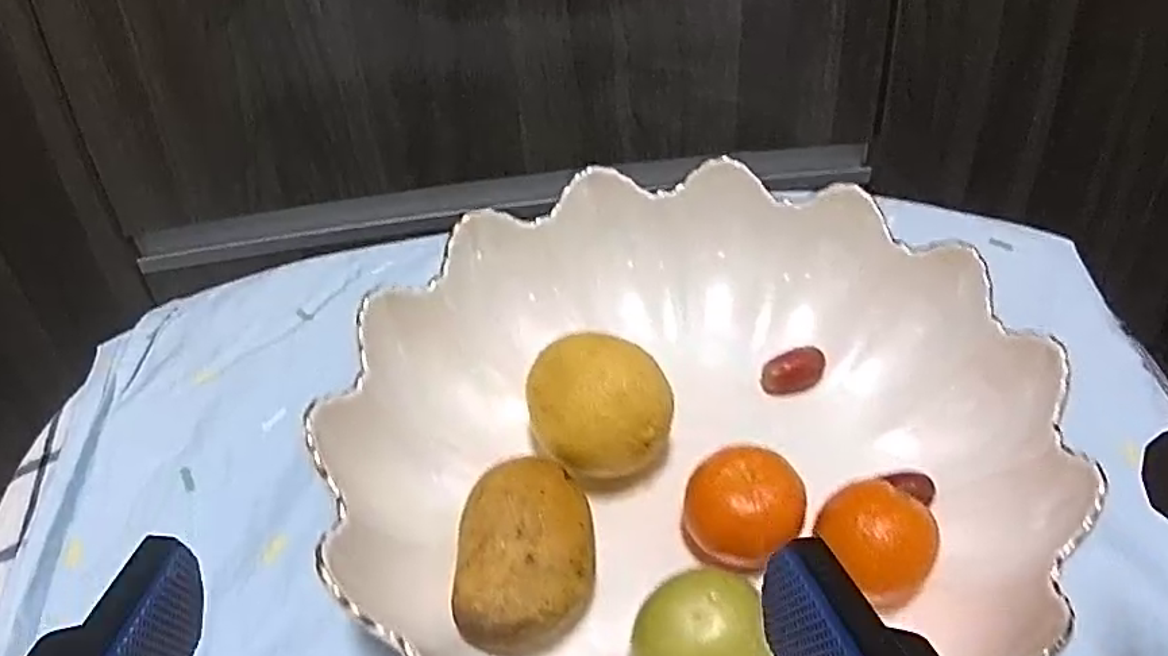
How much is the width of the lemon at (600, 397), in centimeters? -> I'd put it at 5.4 centimeters.
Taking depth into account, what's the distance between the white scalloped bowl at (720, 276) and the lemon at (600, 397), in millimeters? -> I get 108 millimeters.
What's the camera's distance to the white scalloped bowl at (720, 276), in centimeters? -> Depth: 36.7 centimeters.
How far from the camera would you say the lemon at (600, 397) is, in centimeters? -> About 29.6 centimeters.
